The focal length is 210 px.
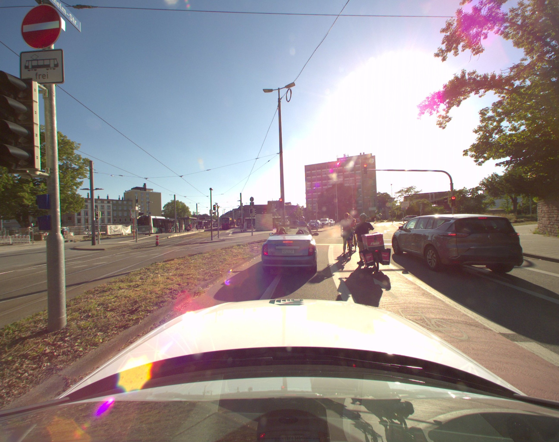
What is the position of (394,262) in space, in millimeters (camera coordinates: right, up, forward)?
(3916, -1484, 7353)

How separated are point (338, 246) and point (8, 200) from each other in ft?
167

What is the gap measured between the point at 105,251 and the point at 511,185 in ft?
89.3

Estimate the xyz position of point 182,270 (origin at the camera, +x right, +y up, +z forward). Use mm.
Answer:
(-3012, -1483, 6251)

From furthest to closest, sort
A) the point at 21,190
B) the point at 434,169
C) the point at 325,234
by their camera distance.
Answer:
the point at 21,190 → the point at 325,234 → the point at 434,169

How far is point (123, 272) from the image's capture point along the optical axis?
698cm

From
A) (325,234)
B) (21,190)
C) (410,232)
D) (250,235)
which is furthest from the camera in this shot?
(21,190)

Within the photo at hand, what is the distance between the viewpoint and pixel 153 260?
9.38 m

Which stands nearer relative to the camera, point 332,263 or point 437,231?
point 437,231

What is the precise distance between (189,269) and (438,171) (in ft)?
63.0

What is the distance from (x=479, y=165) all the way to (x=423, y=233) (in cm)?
841

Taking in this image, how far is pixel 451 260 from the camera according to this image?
549cm

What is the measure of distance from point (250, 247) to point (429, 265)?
25.9 ft

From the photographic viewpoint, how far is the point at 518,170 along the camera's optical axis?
573 inches

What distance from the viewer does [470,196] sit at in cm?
7794

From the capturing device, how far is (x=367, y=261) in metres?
6.07

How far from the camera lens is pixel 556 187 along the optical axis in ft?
39.6

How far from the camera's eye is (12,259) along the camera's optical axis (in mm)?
12299

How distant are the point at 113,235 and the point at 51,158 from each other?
42514mm

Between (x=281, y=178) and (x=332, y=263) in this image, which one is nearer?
(x=332, y=263)

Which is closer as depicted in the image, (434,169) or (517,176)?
(517,176)

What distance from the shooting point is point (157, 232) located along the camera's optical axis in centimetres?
3587

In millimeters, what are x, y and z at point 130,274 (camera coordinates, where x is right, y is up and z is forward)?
(-4398, -1545, 6025)
